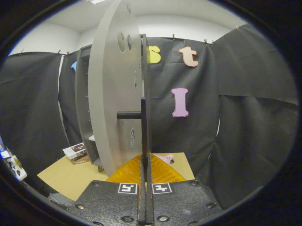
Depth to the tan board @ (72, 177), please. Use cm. approx. 44.6 cm
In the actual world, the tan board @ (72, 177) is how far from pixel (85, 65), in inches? approx. 36.0 in
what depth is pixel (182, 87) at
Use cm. approx. 96.8 cm
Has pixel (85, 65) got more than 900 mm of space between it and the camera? no
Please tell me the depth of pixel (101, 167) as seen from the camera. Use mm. approx. 623 mm
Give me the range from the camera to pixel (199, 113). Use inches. approx. 39.3 in
